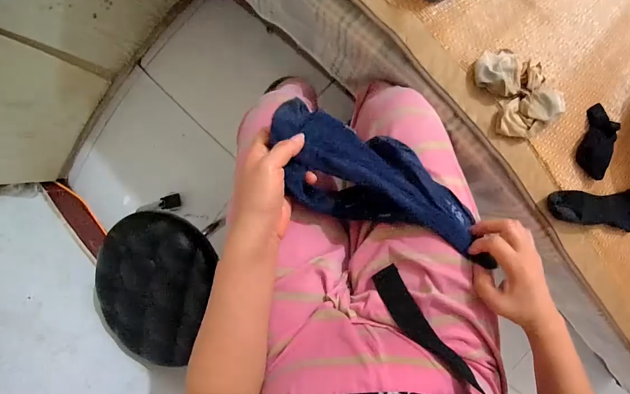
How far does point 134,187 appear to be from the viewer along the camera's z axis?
943 millimetres

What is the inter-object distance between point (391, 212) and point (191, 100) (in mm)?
808

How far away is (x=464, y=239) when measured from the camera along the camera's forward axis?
1.224 feet

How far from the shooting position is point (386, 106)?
0.437 meters

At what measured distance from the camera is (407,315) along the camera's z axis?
368mm

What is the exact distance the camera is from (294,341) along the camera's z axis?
0.366m

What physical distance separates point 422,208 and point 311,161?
0.133 metres

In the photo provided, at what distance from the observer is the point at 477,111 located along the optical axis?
0.432 metres

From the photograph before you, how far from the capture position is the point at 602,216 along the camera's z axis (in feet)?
1.374

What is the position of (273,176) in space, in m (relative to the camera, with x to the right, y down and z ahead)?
(-0.040, -0.020, 0.338)

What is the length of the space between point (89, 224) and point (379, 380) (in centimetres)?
95.8

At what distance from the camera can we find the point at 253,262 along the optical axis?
1.087ft

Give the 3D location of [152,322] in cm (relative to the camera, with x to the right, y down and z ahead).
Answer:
(-33.8, 23.3, 61.2)

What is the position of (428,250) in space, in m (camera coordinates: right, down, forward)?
(0.126, 0.059, 0.371)

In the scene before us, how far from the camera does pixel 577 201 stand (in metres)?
0.415
